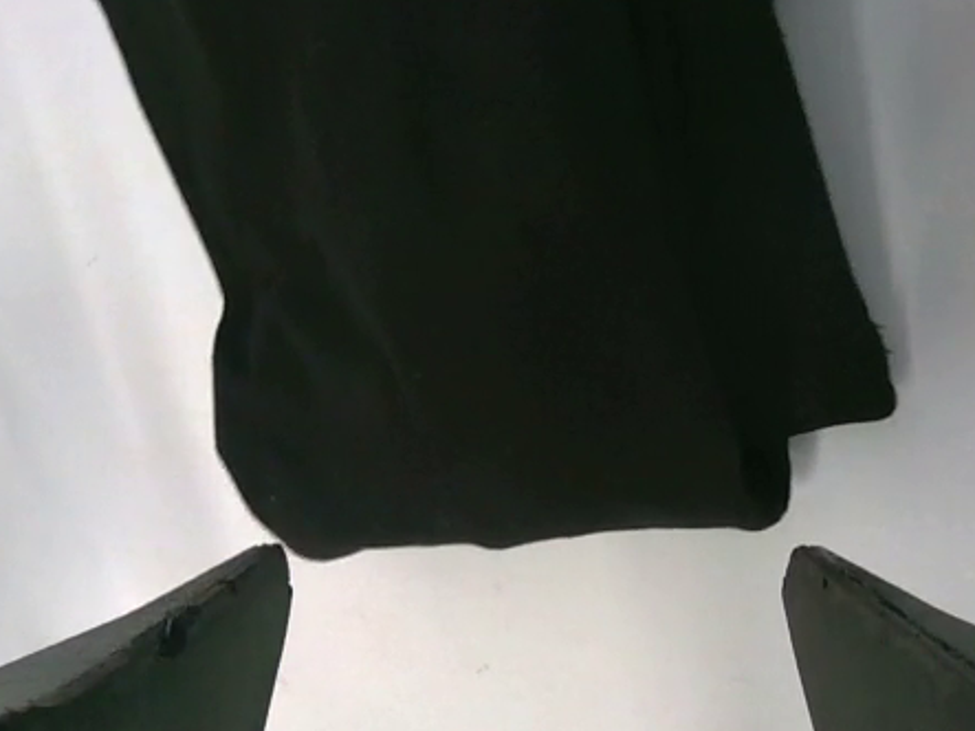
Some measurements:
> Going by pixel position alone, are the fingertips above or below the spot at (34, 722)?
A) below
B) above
B
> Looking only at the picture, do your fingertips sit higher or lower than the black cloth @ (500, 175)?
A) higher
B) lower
B
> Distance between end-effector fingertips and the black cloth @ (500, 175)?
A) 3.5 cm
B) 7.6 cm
B
